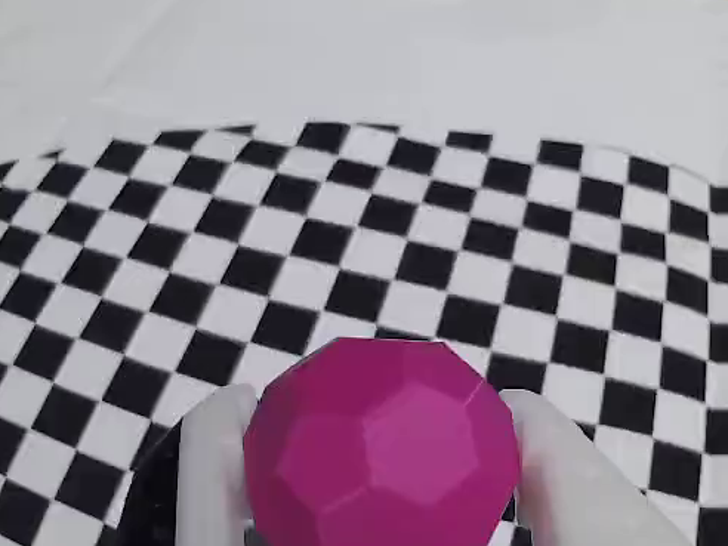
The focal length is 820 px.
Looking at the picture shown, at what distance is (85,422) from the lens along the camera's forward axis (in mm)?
254

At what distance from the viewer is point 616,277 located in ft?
0.97

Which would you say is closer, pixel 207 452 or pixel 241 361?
pixel 207 452

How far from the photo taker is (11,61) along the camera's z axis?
15.24 inches

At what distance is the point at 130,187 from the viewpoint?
0.32 metres

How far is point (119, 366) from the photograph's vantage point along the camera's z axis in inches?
10.59

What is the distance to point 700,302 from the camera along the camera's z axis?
0.957ft

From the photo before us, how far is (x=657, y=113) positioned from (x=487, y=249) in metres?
0.13

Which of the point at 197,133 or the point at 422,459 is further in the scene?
the point at 197,133

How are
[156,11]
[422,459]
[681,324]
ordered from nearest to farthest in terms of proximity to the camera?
[422,459], [681,324], [156,11]

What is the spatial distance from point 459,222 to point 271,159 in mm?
84

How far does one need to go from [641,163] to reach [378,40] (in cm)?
14.5

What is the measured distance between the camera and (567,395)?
0.26 meters

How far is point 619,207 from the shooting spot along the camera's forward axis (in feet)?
1.06

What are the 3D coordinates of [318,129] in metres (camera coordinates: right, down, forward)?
(-0.020, -0.062, 0.349)

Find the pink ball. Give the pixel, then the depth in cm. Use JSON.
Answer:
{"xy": [378, 466], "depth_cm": 9.0}

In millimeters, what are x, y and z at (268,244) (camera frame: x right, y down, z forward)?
(-36, -11, 305)

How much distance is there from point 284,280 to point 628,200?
0.15 meters
